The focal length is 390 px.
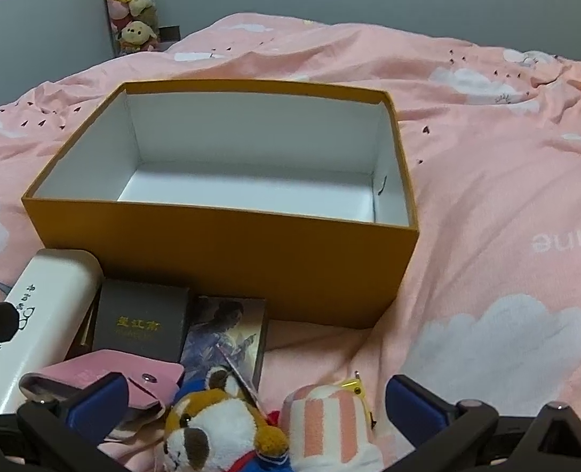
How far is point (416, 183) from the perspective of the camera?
0.397 metres

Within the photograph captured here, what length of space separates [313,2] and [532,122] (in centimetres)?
157.0

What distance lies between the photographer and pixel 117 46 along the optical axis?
193.9 cm

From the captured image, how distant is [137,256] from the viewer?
0.295 meters

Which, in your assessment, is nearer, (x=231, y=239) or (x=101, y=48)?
(x=231, y=239)

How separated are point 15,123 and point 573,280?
759 millimetres

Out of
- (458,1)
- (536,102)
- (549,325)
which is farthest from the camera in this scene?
(458,1)

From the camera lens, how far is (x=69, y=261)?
283 millimetres

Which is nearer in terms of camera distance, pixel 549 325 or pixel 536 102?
pixel 549 325

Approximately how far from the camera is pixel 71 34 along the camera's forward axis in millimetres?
1600

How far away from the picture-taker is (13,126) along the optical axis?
0.538 meters

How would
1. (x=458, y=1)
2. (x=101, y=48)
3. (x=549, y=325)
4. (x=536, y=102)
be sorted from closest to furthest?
(x=549, y=325) < (x=536, y=102) < (x=458, y=1) < (x=101, y=48)

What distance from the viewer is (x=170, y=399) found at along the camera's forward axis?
23.6 centimetres

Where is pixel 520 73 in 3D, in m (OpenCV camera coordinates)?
(0.559, -0.408, 0.795)

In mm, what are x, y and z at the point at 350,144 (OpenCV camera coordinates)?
(69, -105, 448)

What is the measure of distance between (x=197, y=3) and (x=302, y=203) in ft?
6.504

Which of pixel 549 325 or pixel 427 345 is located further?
pixel 427 345

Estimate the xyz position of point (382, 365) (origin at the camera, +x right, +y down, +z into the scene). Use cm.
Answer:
(6.9, 9.3, 27.6)

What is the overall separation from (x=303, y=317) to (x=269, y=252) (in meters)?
0.076

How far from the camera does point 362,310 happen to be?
1.007 feet

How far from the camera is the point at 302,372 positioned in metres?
0.286

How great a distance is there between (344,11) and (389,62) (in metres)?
1.425

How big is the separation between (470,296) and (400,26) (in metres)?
1.966
